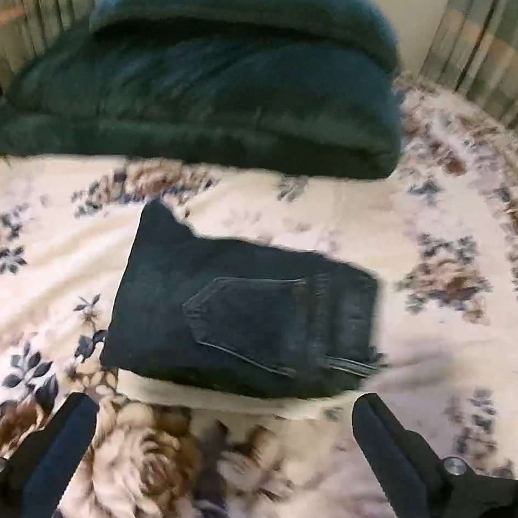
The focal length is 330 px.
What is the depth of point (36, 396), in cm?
30.8
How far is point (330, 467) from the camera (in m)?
0.30
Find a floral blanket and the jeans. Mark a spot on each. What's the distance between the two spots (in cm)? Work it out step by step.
Floral blanket: pixel (221, 517), depth ≈ 26.9 cm
Jeans: pixel (230, 315), depth ≈ 27.4 cm
Difference in the image plane ≈ 19.7 cm
Depth difference = 27.4 - 26.9 = 0.5 cm
Straight-line distance = sqrt(difference in the image plane^2 + depth difference^2) = sqrt(19.7^2 + 0.5^2) = 19.7 cm
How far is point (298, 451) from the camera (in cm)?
30.5
